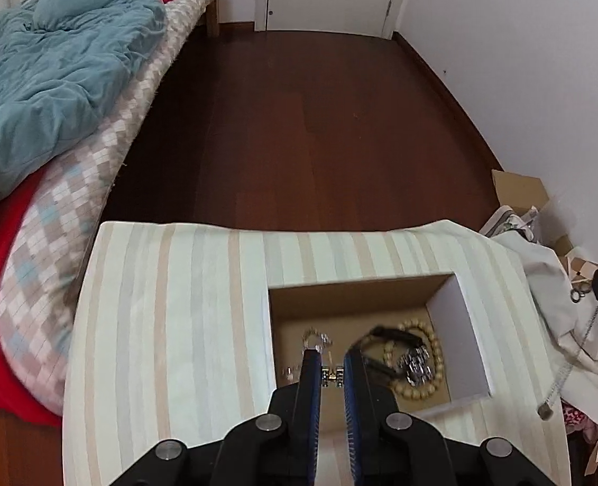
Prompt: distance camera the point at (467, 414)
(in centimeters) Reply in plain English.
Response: About 26.7 centimetres from the camera.

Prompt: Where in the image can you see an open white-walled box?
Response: (460, 332)

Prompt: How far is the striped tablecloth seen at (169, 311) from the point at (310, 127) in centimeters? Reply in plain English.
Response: Around 106.1 centimetres, point to point.

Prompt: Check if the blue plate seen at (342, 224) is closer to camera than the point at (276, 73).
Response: No blue plate in view, so I can't say.

